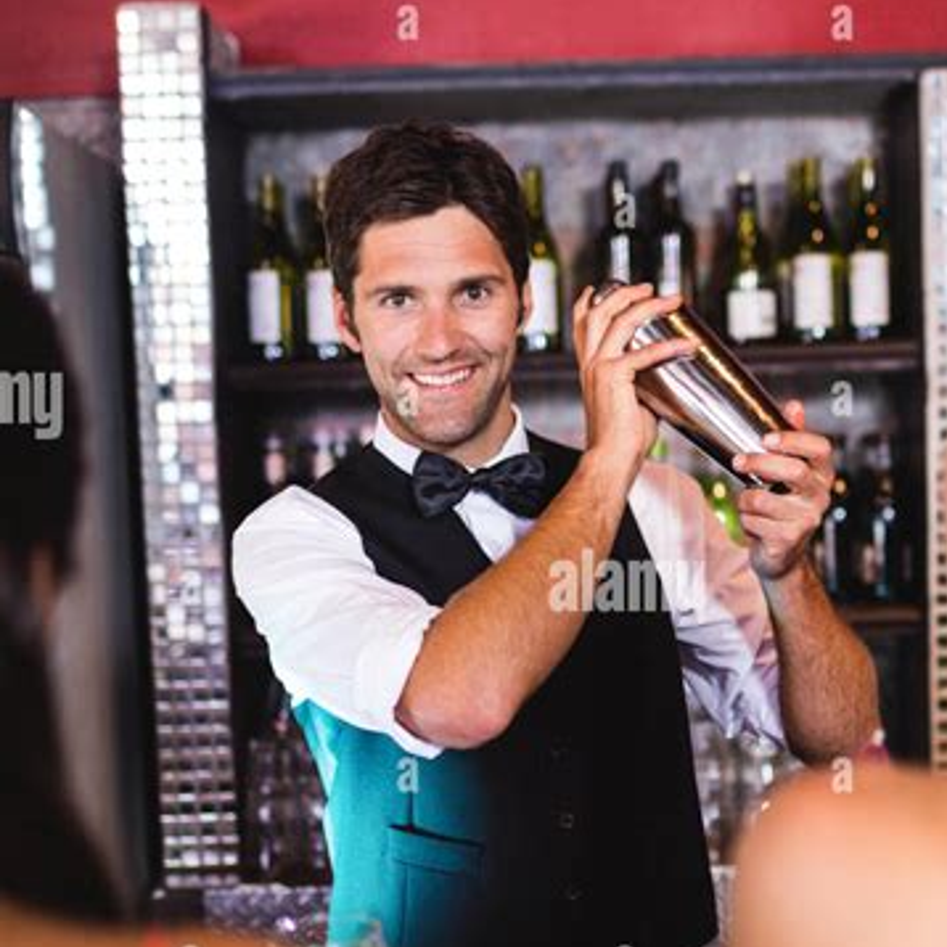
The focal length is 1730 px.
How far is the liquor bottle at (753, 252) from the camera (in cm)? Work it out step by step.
Opposite edges: (750, 176), (749, 345)
Actual size ≈ 33.1 cm
Apparent size = √((750 - 749)² + (345 - 176)²) = 169 px
Distance = focal length · actual size / apparent size = 1730 · 33.1 / 169 = 338.8 cm
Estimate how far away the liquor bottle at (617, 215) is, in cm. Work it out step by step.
Opposite edges: (620, 161), (620, 284)
Actual size ≈ 24.4 cm
Apparent size = 284 - 161 = 123 px
Distance = focal length · actual size / apparent size = 1730 · 24.4 / 123 = 343.2 cm
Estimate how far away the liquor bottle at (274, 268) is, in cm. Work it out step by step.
Opposite edges: (271, 176), (270, 361)
Actual size ≈ 35.7 cm
Apparent size = √((271 - 270)² + (361 - 176)²) = 185 px
Distance = focal length · actual size / apparent size = 1730 · 35.7 / 185 = 333.8 cm
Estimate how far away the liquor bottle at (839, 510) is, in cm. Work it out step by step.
Opposite edges: (834, 438), (836, 598)
Actual size ≈ 32.0 cm
Apparent size = √((836 - 834)² + (598 - 438)²) = 160 px
Distance = focal length · actual size / apparent size = 1730 · 32.0 / 160 = 346.0 cm
